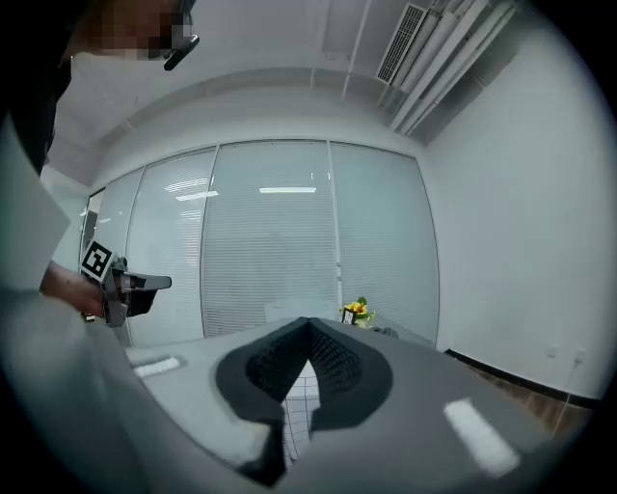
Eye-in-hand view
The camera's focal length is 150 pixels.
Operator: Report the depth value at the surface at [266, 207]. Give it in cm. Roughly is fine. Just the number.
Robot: 114
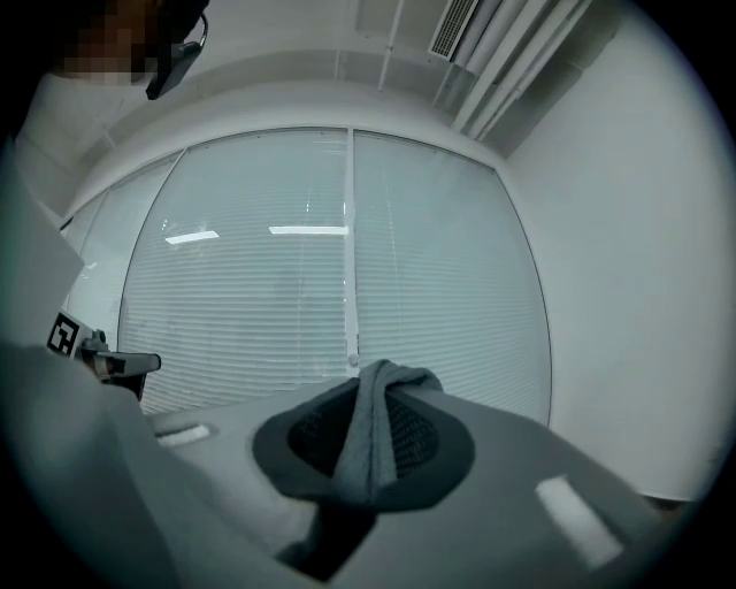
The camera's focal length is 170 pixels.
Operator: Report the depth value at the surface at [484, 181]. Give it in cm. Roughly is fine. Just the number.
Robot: 93
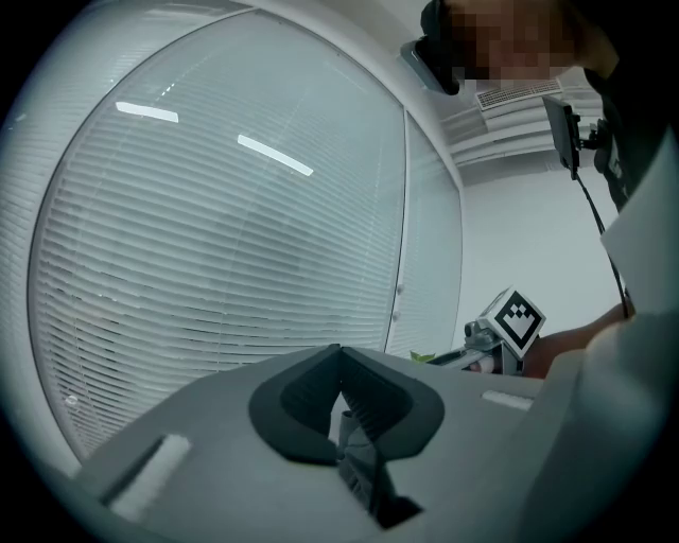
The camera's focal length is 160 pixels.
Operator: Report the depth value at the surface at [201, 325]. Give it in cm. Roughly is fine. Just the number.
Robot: 25
